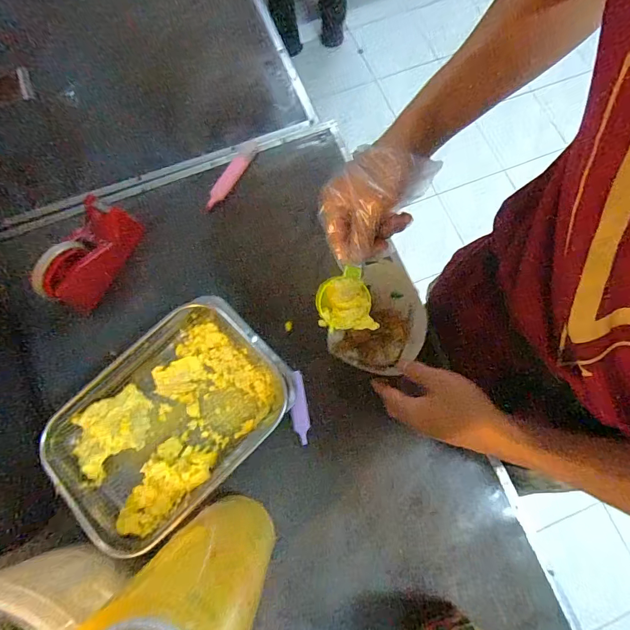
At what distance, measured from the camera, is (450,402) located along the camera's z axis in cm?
39.2

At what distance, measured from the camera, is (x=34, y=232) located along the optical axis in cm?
61.7

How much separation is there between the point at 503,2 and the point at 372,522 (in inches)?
23.54

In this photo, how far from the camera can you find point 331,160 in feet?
2.14

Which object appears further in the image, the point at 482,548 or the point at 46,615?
the point at 482,548

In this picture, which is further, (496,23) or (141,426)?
(141,426)

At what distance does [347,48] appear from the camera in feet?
5.97

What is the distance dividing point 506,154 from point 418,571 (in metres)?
1.61

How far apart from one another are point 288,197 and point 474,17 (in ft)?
7.12

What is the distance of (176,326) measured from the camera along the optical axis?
0.56 metres

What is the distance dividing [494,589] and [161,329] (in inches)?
22.38

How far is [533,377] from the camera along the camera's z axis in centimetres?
38.2

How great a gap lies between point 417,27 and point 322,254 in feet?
6.29

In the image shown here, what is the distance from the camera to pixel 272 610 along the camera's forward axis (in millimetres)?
494

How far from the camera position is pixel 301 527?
529mm

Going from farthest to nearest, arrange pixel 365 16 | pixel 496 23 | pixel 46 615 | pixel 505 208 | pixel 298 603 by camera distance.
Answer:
pixel 365 16, pixel 298 603, pixel 505 208, pixel 496 23, pixel 46 615

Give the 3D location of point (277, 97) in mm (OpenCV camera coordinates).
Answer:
(-68, -398, 713)

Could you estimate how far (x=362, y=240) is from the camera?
378mm

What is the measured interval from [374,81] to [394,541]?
76.69 inches

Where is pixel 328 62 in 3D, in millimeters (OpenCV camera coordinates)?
(63, -1188, 1842)

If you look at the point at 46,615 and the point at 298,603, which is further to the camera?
the point at 298,603

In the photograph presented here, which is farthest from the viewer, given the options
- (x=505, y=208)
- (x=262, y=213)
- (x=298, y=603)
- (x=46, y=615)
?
(x=262, y=213)

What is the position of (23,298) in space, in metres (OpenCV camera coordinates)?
(-0.453, -0.026, 0.609)
